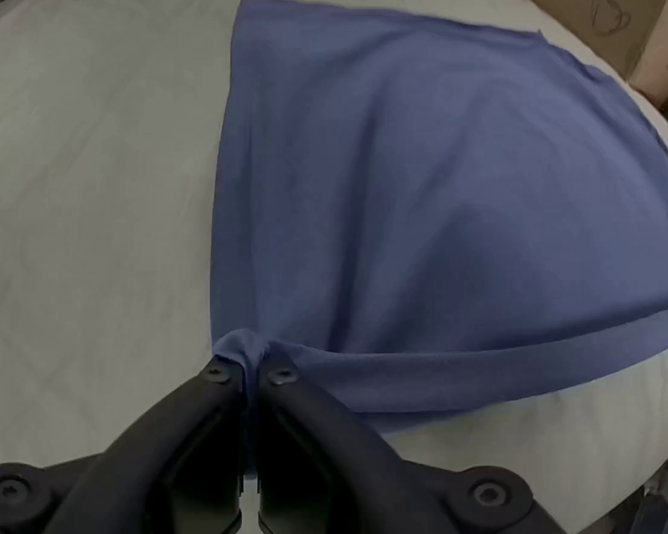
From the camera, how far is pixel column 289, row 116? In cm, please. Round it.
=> about 22 cm
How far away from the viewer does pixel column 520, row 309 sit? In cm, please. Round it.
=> about 17 cm
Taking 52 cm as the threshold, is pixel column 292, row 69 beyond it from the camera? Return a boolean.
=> false
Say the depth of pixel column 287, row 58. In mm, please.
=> about 260 mm
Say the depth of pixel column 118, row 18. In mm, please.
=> about 284 mm
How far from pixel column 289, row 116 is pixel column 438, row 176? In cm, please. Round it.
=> about 11 cm
